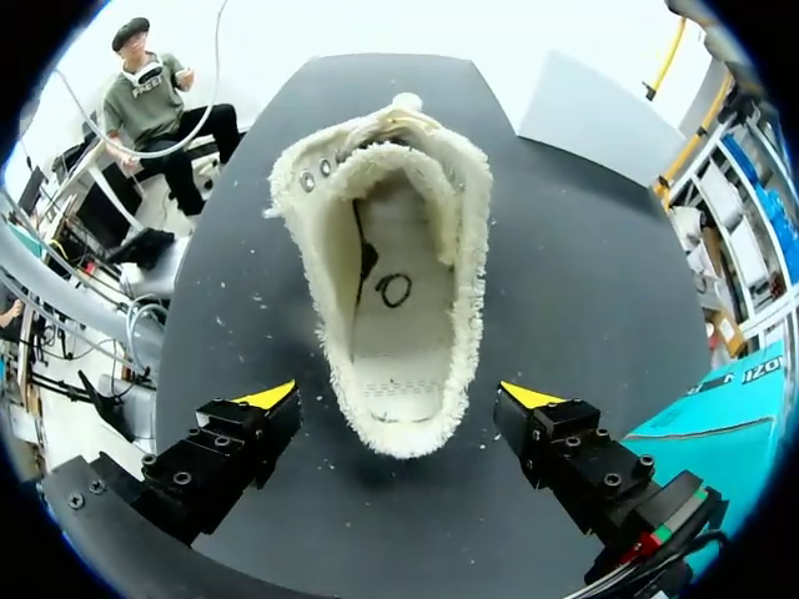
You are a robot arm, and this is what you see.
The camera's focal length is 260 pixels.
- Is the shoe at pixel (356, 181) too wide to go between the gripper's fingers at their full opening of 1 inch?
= yep
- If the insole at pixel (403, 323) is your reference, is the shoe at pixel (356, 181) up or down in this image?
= up
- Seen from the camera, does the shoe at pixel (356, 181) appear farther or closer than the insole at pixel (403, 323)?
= closer
